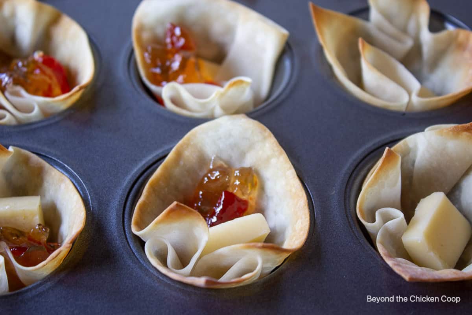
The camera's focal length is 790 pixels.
Query: Which lies at a shorter distance from the camera: the pale yellow cheese at [237, 232] or point [165, 56]?
Result: The pale yellow cheese at [237, 232].
Query: Which lies at a shorter distance from the camera: the muffin tin cavity at [161, 277] or point [114, 4]?
Result: The muffin tin cavity at [161, 277].
Query: the depth at the cheese wedge in wonton cup at [190, 228]?
Result: 0.192 meters.
Query: Distance of point [163, 201] from the lens?
Result: 0.209 meters.
Query: Quick one: depth of point [432, 183]?
Result: 0.213 meters.
Query: how far apart the muffin tin cavity at [161, 277] and the pale yellow cheese at [237, 232]
Result: 0.022 meters.
